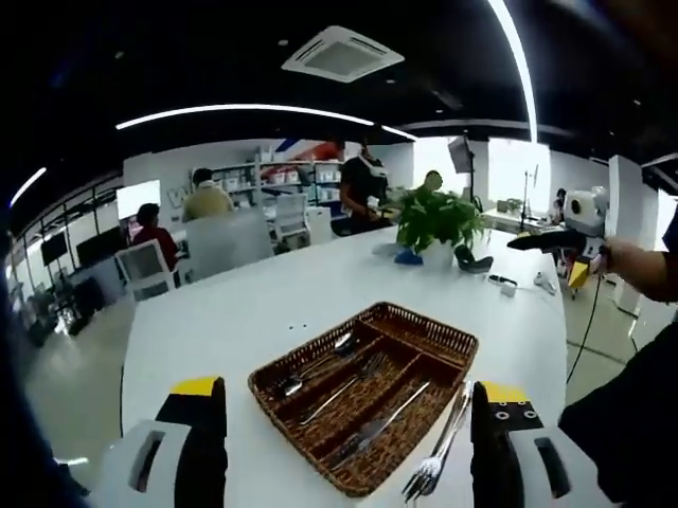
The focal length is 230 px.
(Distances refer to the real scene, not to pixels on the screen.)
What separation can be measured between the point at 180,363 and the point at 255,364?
20.2 centimetres

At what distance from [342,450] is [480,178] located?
5551mm

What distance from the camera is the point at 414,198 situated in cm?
75.4

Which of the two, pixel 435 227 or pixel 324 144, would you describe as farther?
pixel 324 144

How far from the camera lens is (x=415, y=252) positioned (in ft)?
2.668

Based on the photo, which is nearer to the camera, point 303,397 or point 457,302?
point 303,397

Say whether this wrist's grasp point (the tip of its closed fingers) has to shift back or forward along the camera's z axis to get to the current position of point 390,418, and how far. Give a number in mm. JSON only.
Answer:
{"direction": "forward", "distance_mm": 164}

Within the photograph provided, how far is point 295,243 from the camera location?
306.6cm

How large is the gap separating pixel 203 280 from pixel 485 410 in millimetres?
1031

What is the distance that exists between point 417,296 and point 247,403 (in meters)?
0.528

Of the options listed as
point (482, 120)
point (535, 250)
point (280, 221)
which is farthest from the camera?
point (482, 120)

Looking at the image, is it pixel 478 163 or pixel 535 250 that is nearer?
pixel 535 250

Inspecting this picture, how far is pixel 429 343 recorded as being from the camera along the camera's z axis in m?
0.449

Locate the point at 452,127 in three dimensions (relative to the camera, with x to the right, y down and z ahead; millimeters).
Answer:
(2382, -3521, 4094)

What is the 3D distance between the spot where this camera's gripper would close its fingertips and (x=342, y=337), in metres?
0.339

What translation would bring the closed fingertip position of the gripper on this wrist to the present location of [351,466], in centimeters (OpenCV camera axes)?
(0.1, 20.1, 9.2)

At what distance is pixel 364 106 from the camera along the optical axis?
3.531 metres

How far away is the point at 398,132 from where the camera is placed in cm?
453.7

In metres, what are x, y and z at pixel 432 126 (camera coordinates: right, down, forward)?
(1.921, -3.579, 4.271)

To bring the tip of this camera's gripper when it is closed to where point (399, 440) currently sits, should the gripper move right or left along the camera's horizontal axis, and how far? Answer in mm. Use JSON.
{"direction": "right", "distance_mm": 69}

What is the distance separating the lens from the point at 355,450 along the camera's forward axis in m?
0.241

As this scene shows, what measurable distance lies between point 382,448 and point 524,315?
535mm

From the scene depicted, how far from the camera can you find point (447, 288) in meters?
0.687

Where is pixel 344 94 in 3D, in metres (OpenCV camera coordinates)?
(-0.137, -3.125, 2.947)

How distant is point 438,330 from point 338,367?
225 millimetres

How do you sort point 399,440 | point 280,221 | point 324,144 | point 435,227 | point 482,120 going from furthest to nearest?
point 324,144 → point 482,120 → point 280,221 → point 435,227 → point 399,440

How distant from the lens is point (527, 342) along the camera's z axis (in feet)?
1.314
